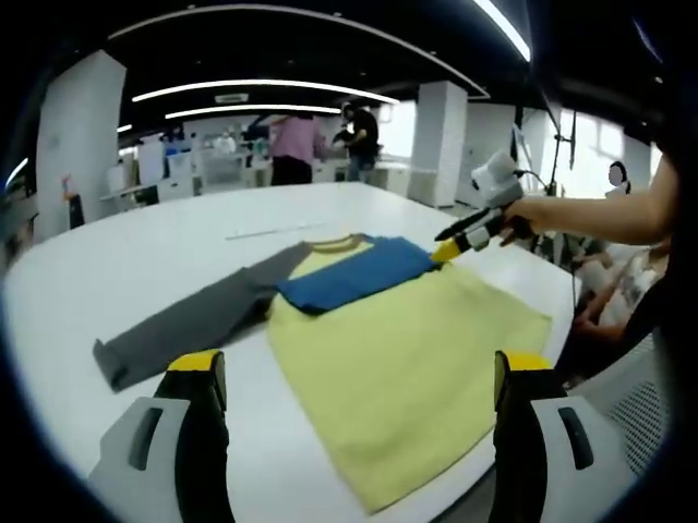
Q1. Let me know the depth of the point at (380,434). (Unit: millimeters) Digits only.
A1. 150

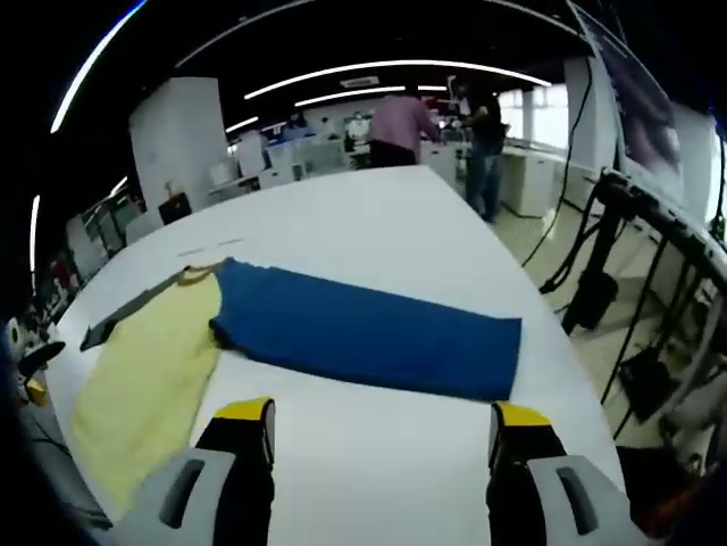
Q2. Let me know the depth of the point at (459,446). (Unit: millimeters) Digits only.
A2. 130

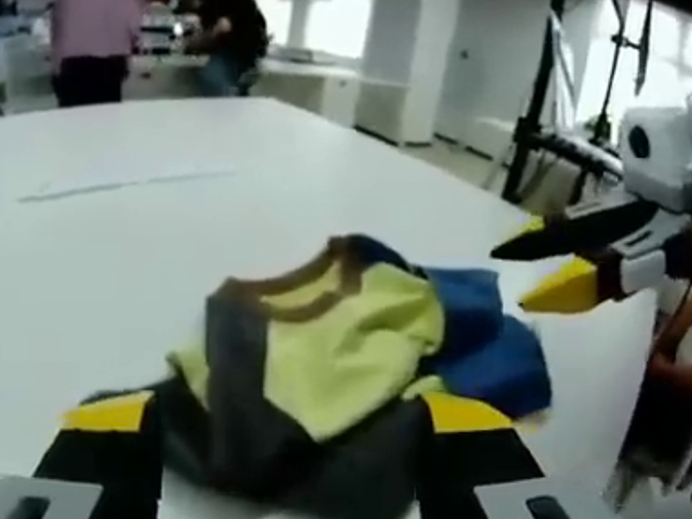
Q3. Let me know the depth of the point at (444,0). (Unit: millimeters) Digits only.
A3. 3765

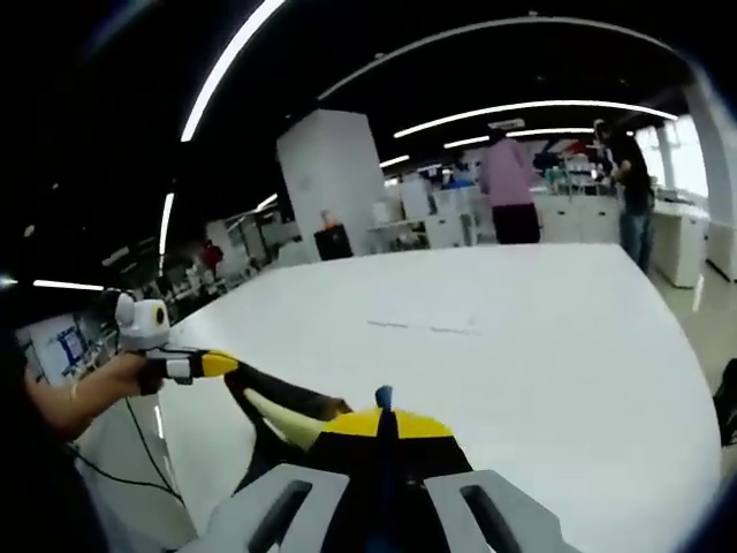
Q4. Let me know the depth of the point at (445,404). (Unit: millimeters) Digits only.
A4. 310

